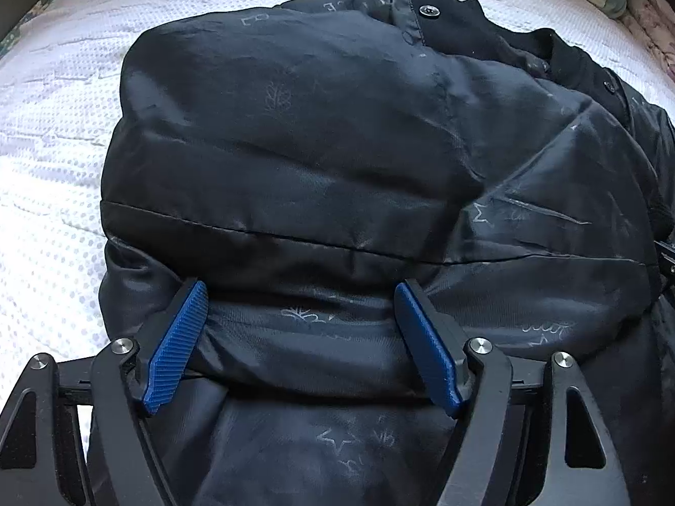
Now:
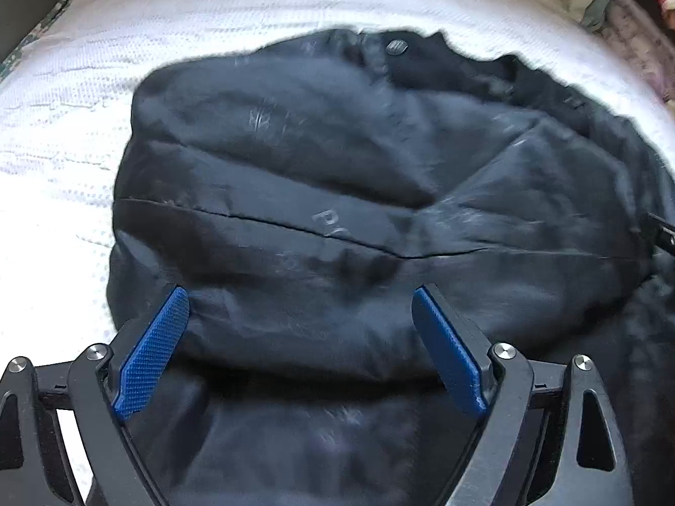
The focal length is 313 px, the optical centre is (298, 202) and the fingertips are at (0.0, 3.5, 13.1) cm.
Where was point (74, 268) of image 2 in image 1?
[62, 259]
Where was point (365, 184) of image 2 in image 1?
[410, 175]
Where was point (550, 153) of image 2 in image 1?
[600, 142]
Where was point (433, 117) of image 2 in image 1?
[482, 89]
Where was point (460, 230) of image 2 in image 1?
[504, 231]
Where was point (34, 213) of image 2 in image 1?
[22, 195]
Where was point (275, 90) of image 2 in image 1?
[296, 55]
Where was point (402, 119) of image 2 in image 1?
[449, 90]
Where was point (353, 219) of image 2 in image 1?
[394, 221]
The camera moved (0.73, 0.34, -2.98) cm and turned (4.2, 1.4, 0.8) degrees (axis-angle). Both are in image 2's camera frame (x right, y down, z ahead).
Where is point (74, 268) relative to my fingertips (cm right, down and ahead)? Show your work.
In image 1: (62, 259)
Lens distortion: too large to triangulate
Depth by eye ~ 16.5 cm
Right of the camera ~ -14.7 cm
Down from the camera ~ 4.4 cm
From the fingertips = (right, down, depth) - fingertips = (-14.7, 4.4, 16.5) - (0.0, 3.5, 13.1) = (-14.7, 0.9, 3.4) cm
Is that point where the fingertips would close? no
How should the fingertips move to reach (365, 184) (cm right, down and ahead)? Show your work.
In image 1: (410, 175)
Lens distortion: small
Without the rotation = (410, 175) rotated by (-4.2, -1.4, -0.8) degrees = (401, 197)
Disparity in x = 401 - 365 = 36 px
Pixels from centre = 401 - 298 = 103 px
Depth = (focal length * move right - pixels from centre * move ahead) / disparity = (313 * 0.73 - 103 * (-2.98)) / 36 = (228.49 - (-306.94)) / 36 = 535.43 / 36 = 14.9 cm
Right of the camera = (x - centre x) * depth / focal length = (365 - 298) * 14.9 / 313 = 3.2 cm
Down from the camera = (y - centre y) * depth / focal length = (184 - 202) * 14.9 / 313 = -0.9 cm
From the fingertips = (right, down, depth) - fingertips = (3.2, -0.9, 14.9) - (0.0, 3.5, 13.1) = (3.2, -4.4, 1.8) cm
Is that point where the fingertips would close? no
